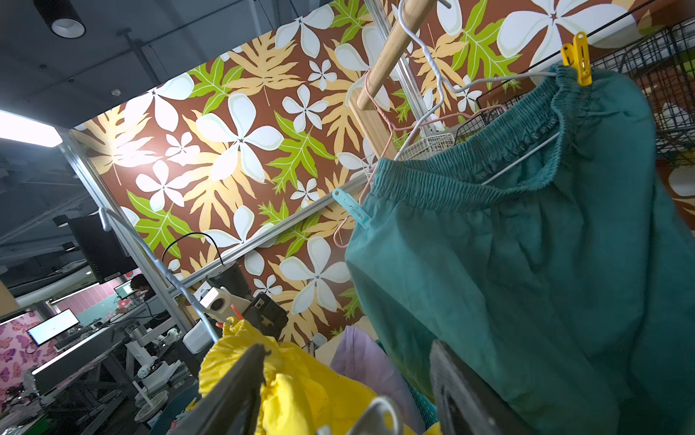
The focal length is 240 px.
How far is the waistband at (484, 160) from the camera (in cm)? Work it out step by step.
True span ≈ 23.9 cm
Edges: (406, 203), (588, 105)
Span in pixels = √((588 − 406)² + (203 − 105)²) = 207 px
Distance = focal length × true span ÷ span in pixels = 240 × 23.9 ÷ 207 = 27.7 cm
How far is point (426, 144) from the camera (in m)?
0.888
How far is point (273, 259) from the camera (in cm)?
84.3
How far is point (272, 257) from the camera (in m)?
0.842
